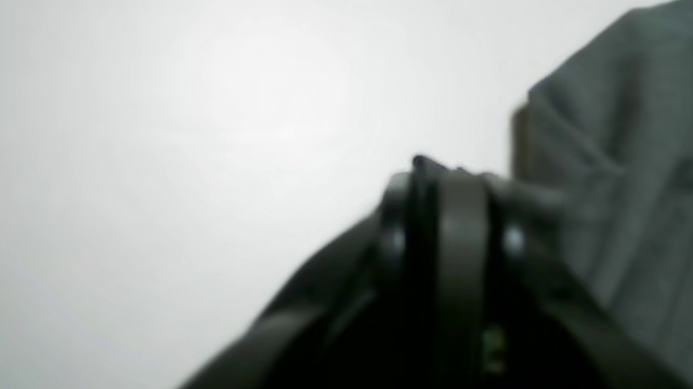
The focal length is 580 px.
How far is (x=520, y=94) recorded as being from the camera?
6.41 inches

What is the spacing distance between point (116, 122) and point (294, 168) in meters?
0.042

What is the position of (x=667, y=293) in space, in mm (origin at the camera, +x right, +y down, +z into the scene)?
(81, 25, 133)

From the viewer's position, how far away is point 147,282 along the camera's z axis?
141 mm

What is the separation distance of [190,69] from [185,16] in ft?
0.044

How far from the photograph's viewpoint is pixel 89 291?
14.0cm

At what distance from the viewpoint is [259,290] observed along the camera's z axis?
0.471 ft

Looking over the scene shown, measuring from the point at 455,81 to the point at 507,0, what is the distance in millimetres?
31

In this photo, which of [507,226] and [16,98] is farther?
[16,98]

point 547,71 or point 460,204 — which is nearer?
point 460,204

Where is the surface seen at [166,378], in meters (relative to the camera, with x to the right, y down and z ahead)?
(-0.040, 0.043, 0.137)

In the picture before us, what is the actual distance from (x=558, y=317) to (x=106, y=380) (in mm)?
105

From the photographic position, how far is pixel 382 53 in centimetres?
15.9

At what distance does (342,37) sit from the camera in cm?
15.9

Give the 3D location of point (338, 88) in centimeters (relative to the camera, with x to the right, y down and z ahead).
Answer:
(-0.1, -2.7, 15.6)

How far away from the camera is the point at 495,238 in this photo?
0.098m

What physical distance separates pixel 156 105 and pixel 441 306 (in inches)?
3.56

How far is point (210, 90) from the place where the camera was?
0.497 feet

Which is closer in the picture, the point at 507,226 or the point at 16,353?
the point at 507,226

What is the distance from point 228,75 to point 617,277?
109 mm

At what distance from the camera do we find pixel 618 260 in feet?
0.435
